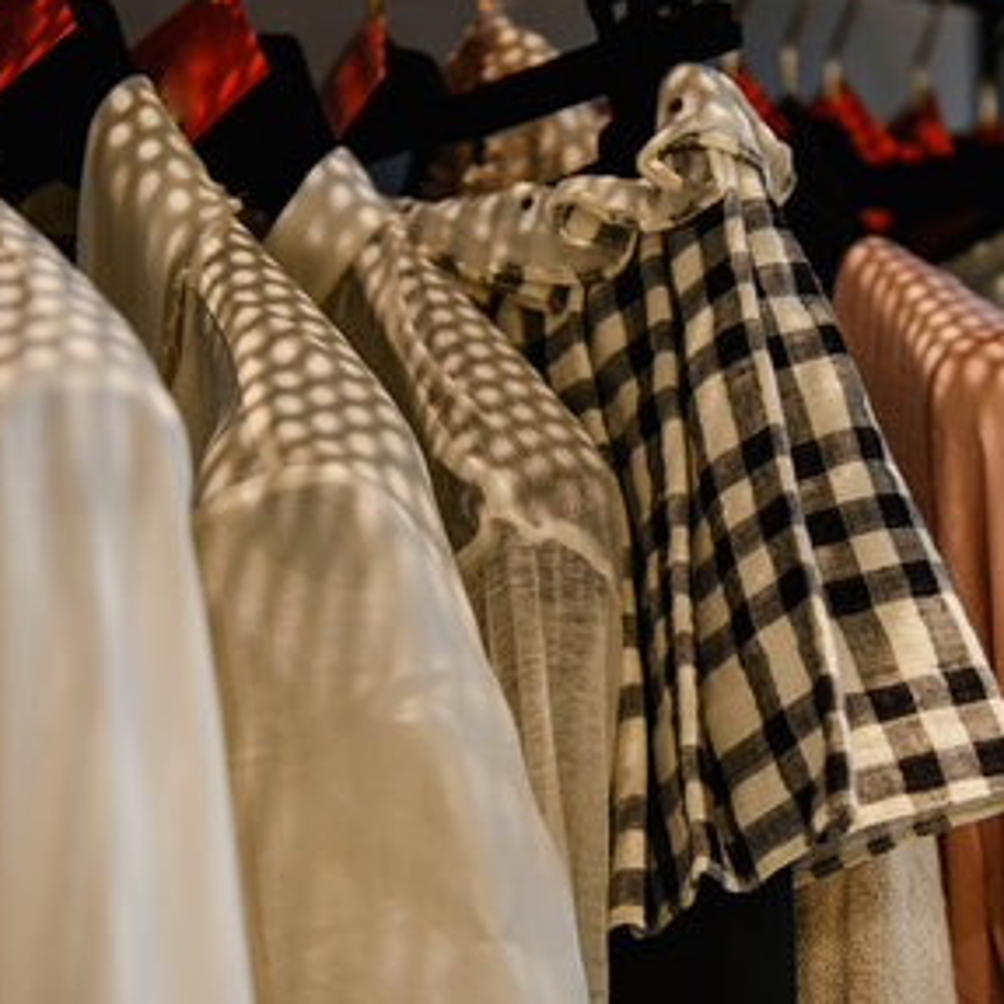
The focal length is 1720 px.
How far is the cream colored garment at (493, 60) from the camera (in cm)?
76.6
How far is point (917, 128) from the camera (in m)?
0.997
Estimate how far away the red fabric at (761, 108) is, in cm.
75.3
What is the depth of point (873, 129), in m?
0.944
